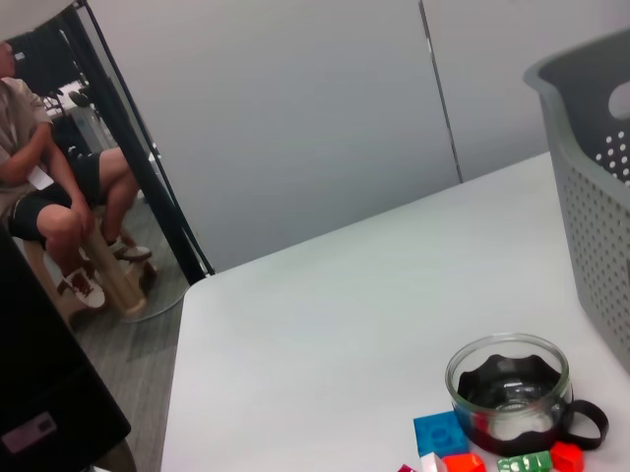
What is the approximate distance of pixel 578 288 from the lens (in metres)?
0.447

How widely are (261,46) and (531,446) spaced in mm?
555

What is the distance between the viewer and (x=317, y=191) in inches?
32.37

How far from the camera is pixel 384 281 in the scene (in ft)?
1.923

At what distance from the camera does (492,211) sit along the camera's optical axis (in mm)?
636

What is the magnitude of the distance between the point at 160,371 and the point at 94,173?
731mm

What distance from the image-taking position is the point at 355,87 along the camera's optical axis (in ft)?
2.478

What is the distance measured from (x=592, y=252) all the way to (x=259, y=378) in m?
0.287

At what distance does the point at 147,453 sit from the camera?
1570 mm

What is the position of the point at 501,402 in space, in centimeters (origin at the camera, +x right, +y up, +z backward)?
(12.0, -10.9, -40.0)

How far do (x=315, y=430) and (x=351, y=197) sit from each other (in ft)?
1.424

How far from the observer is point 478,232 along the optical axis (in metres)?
0.609

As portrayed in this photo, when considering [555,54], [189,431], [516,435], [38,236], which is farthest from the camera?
[38,236]

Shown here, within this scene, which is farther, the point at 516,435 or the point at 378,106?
the point at 378,106

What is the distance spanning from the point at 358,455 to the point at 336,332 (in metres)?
0.145

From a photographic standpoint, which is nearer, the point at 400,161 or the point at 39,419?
the point at 39,419

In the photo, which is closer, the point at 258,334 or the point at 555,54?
the point at 555,54

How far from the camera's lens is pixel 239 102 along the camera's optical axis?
0.765m

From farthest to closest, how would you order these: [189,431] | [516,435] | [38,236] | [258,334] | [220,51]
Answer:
[38,236] → [220,51] → [258,334] → [189,431] → [516,435]

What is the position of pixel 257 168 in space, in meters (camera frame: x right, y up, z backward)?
(-0.086, 0.096, -0.807)

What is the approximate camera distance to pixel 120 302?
86.81 inches

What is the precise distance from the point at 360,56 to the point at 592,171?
1.503ft

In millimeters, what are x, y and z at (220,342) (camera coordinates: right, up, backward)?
(-99, -102, -590)
